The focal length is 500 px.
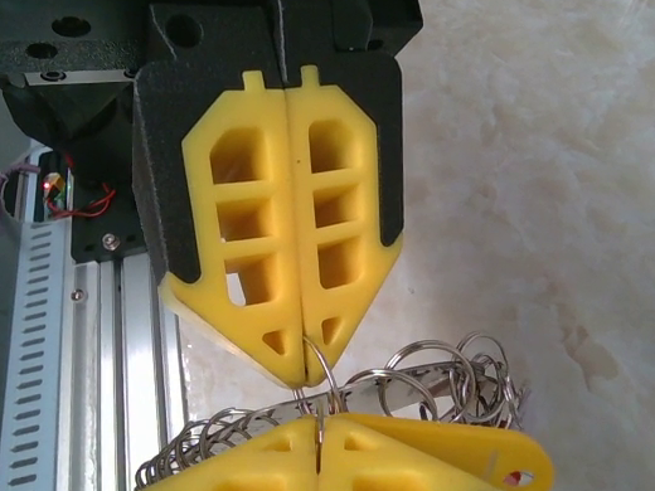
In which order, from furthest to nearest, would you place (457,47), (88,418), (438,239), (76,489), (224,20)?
(457,47) → (438,239) → (88,418) → (76,489) → (224,20)

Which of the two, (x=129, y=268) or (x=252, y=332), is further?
(x=129, y=268)

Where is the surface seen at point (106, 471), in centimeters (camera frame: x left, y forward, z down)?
(14.5, 31.6, 14.9)

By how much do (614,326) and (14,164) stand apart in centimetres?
52.0

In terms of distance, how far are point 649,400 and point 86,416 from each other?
14.81 inches

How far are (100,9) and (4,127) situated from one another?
0.489 m

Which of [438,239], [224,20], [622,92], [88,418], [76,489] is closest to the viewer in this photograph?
[224,20]

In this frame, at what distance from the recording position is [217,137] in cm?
8.9

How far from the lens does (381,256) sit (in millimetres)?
111

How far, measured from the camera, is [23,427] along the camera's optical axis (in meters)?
0.333

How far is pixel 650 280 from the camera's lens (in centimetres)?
36.1

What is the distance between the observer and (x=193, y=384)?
0.342 metres

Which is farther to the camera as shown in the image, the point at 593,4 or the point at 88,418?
the point at 593,4

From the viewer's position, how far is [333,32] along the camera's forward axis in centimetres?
9.7

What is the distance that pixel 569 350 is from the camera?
339mm

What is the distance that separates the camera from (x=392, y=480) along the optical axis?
7.0 cm

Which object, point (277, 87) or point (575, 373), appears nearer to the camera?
point (277, 87)

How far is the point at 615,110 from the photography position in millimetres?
445

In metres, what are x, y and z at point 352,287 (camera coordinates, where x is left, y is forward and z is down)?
(-0.005, 0.108, 0.009)

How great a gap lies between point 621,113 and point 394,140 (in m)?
0.427

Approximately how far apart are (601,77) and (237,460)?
0.513 meters

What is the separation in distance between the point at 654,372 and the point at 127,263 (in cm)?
39.1

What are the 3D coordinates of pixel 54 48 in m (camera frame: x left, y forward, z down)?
(0.054, 0.097, -0.039)
